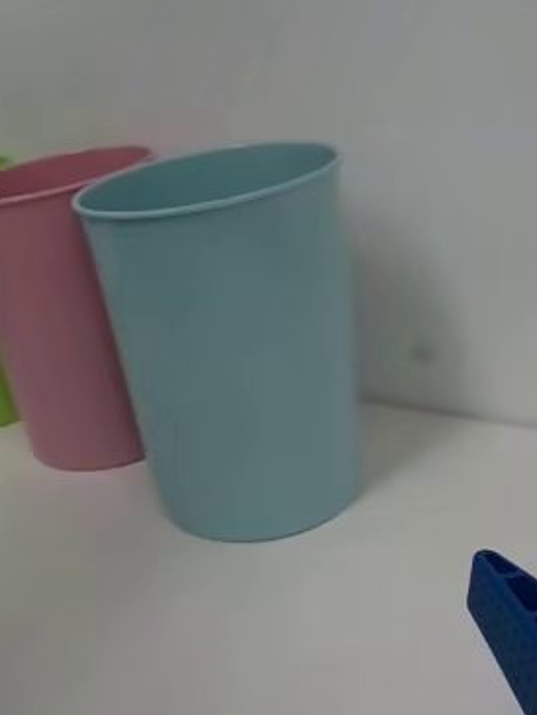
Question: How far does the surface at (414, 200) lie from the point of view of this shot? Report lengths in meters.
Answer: 0.550 metres

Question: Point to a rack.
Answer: I don't see the rack anywhere in the frame.

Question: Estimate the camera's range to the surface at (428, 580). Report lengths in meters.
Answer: 0.446 metres

